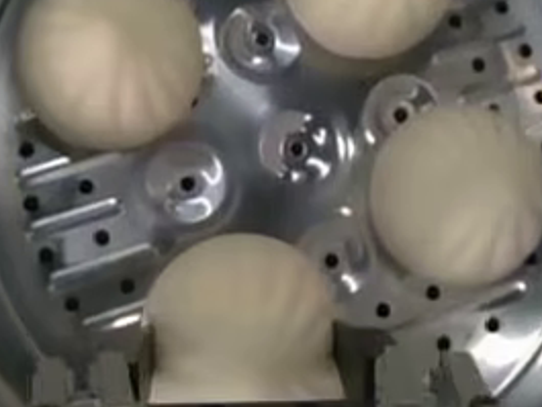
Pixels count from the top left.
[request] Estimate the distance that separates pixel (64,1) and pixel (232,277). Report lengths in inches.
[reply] 4.8
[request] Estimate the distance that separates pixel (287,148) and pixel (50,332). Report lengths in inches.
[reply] 5.1
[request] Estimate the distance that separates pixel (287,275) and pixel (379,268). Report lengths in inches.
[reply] 3.1
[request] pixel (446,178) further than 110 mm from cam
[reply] yes
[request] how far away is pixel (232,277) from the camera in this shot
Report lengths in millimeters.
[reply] 232
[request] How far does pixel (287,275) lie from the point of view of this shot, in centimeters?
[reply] 23.6
